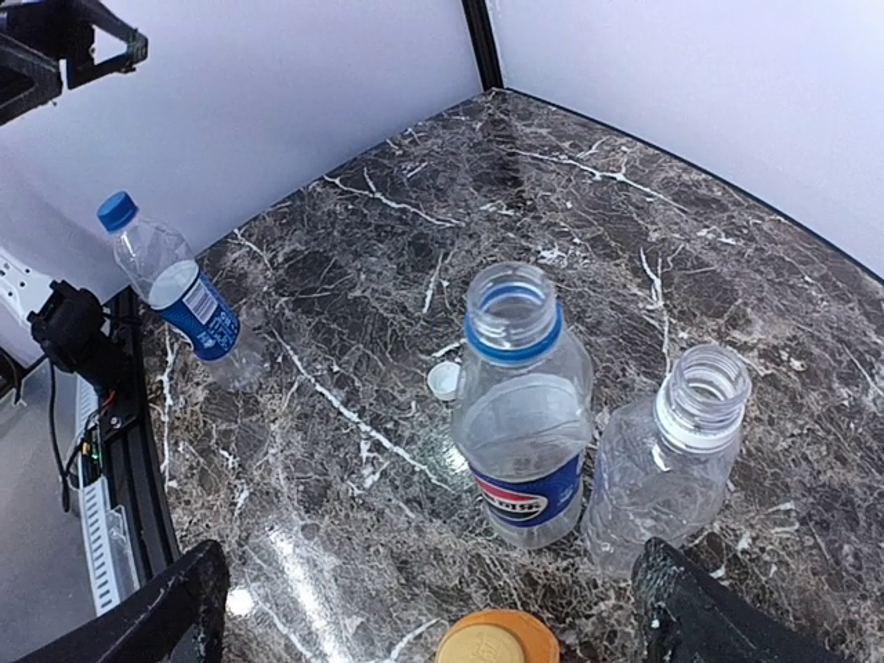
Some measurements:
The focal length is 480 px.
Query: Does the right side of the frame lie nearer to the blue cap at (118, 210) than the left side does? Format: JSON
Result: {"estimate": "no"}
Query: Would nudging the blue cap at (118, 210) a little to the left in the camera's view make the gap between the blue cap at (118, 210) and the gripper larger or smaller? Format: JSON
Result: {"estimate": "larger"}
Query: If the camera were focused on the blue cap at (118, 210), would switching to the labelled bottle at (522, 420) mean focusing nearer? Format: JSON
Result: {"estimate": "yes"}
Query: Rejecting the object shown lower in the frame, which of the labelled bottle at (522, 420) or the blue cap at (118, 210) would be chosen? Format: JSON
Result: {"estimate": "the blue cap"}
Query: Does the labelled bottle at (522, 420) fail to be nearer the camera than the white cap at (444, 376)? Format: JSON
Result: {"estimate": "no"}
